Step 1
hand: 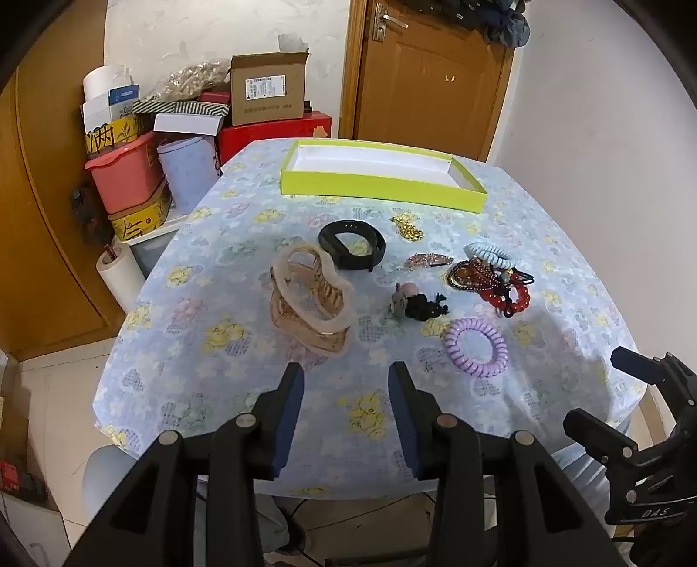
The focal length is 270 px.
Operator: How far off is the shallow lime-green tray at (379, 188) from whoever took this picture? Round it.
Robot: The camera is separated from the shallow lime-green tray at (379, 188) by 31 cm.
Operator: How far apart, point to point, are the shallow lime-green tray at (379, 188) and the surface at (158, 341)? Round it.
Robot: The shallow lime-green tray at (379, 188) and the surface at (158, 341) are 29 cm apart.
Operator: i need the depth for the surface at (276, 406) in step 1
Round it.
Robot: Looking through the camera, the surface at (276, 406) in step 1 is about 8 cm away.
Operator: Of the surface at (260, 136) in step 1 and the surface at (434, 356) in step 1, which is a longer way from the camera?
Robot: Out of the surface at (260, 136) in step 1 and the surface at (434, 356) in step 1, the one further from the camera is the surface at (260, 136) in step 1.
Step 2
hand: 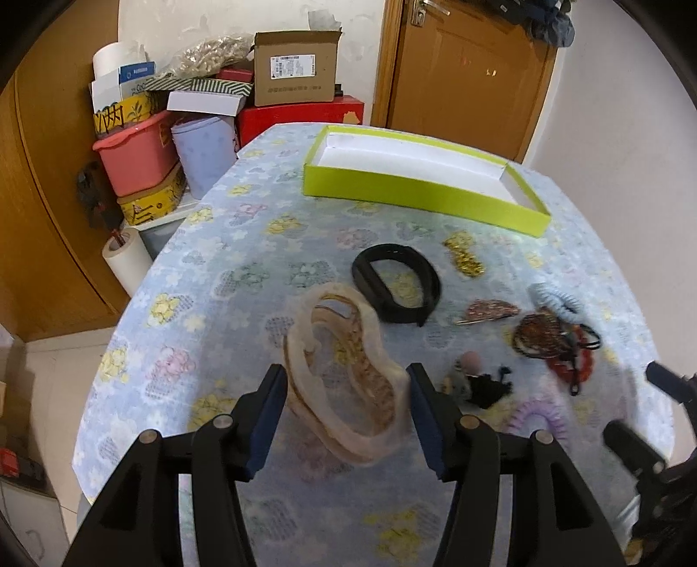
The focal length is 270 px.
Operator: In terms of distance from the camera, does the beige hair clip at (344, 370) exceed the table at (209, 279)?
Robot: No.
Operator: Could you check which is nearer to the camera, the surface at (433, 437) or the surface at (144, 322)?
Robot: Checking the surface at (433, 437) against the surface at (144, 322), the one with less depth is the surface at (433, 437).
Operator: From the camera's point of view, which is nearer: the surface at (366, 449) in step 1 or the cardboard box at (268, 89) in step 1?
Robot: Comparing the surface at (366, 449) in step 1 and the cardboard box at (268, 89) in step 1, the smaller distance from the camera belongs to the surface at (366, 449) in step 1.
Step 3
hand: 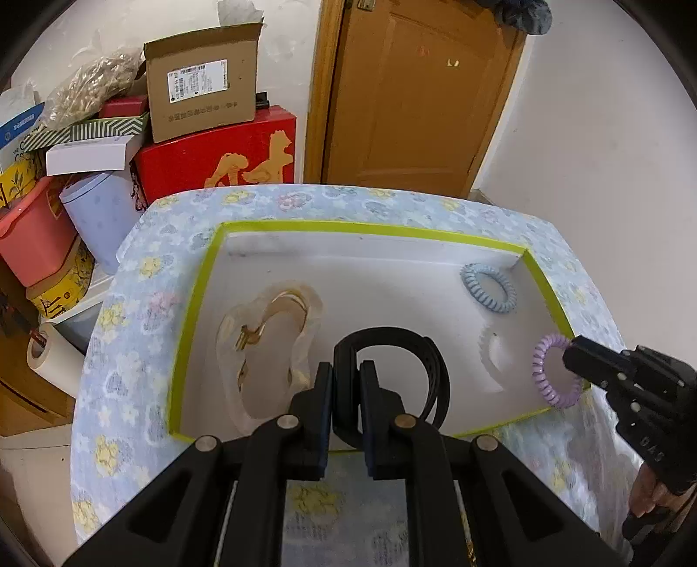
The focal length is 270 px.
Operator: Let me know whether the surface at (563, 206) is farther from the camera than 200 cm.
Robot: No.
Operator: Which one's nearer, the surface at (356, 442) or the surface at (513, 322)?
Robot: For the surface at (356, 442) versus the surface at (513, 322), closer to the camera is the surface at (356, 442).
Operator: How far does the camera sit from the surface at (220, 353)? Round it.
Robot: The depth at the surface at (220, 353) is 13 cm.
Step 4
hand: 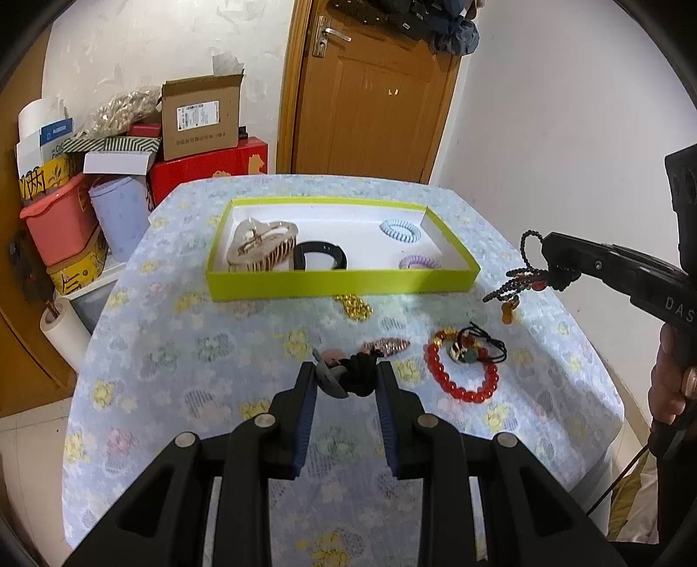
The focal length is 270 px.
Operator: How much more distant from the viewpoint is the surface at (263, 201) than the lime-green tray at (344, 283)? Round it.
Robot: Measured from the camera, the surface at (263, 201) sits behind the lime-green tray at (344, 283) by 8 cm.
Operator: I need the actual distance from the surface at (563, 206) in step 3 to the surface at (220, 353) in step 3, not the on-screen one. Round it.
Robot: Between the surface at (563, 206) in step 3 and the surface at (220, 353) in step 3, the distance is 135 cm.
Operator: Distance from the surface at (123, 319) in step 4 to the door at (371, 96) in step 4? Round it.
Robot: The distance from the door at (371, 96) in step 4 to the surface at (123, 319) in step 4 is 117 cm.
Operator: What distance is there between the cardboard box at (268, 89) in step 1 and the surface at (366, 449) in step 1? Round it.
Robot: The vector from the cardboard box at (268, 89) in step 1 to the surface at (366, 449) in step 1 has a length of 94 cm.
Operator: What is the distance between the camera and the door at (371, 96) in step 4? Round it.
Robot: The estimated depth of the door at (371, 96) in step 4 from the camera is 90 cm.
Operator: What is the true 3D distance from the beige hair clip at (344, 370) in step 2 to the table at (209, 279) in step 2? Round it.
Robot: The direct distance between the beige hair clip at (344, 370) in step 2 and the table at (209, 279) in step 2 works out to 12 cm.
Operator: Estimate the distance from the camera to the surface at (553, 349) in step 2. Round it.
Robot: The distance between the lens and the surface at (553, 349) in step 2 is 15 cm.
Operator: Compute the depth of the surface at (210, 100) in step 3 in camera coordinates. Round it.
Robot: Measured from the camera, the surface at (210, 100) in step 3 is 40 cm away.
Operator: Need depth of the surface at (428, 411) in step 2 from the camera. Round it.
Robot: From where the picture was taken, the surface at (428, 411) in step 2 is about 8 cm away.
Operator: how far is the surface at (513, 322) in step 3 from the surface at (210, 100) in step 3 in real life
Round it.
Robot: The actual distance between the surface at (210, 100) in step 3 and the surface at (513, 322) in step 3 is close to 65 cm.
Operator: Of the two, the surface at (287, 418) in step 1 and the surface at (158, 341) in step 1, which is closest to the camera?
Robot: Comparing the surface at (287, 418) in step 1 and the surface at (158, 341) in step 1, the smaller distance from the camera belongs to the surface at (287, 418) in step 1.
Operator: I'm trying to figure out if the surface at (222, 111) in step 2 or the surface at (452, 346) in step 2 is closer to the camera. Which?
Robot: Measured from the camera, the closer of the surface at (222, 111) in step 2 and the surface at (452, 346) in step 2 is the surface at (452, 346) in step 2.
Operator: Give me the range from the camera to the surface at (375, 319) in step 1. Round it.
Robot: The depth at the surface at (375, 319) in step 1 is 20 cm.
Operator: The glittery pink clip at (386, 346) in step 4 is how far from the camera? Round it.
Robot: The distance between the lens and the glittery pink clip at (386, 346) in step 4 is 22 cm.
